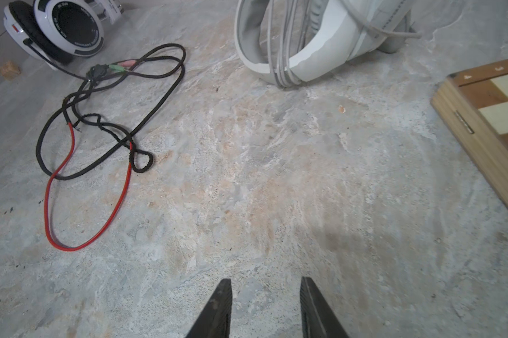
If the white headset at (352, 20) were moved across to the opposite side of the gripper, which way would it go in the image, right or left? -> left
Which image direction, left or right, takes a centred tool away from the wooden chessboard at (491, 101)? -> left
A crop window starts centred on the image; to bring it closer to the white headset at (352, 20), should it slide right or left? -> right
